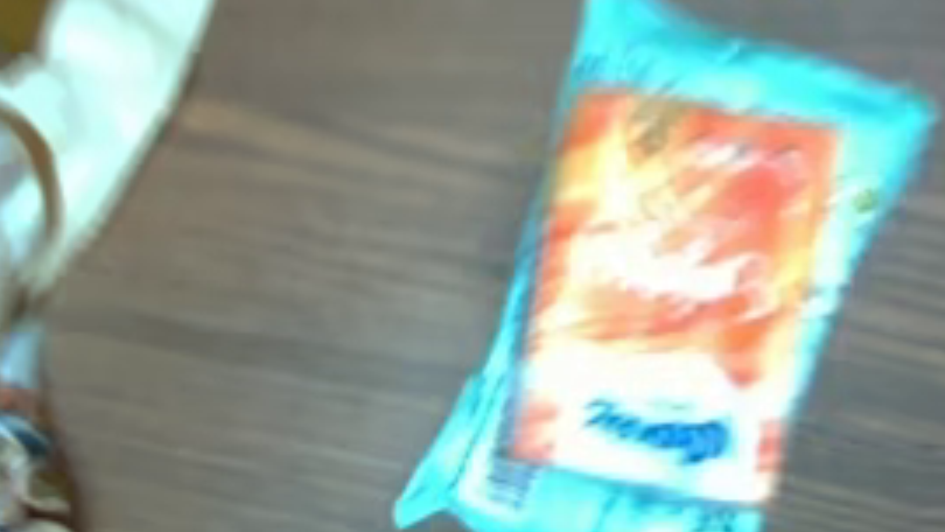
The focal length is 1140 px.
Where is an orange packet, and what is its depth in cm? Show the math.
Pixel: (687, 211)
Opposite edges: (638, 484), (707, 105)
Size in pixels = sqrt((707 - 638)^2 + (484 - 105)^2) = 385 px
True size ≈ 7.4 cm
Distance = focal length * true size / size in pixels = 1140 * 7.4 / 385 = 21.9 cm
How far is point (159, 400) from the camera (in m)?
0.370
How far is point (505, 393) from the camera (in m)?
0.241
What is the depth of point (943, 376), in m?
0.336
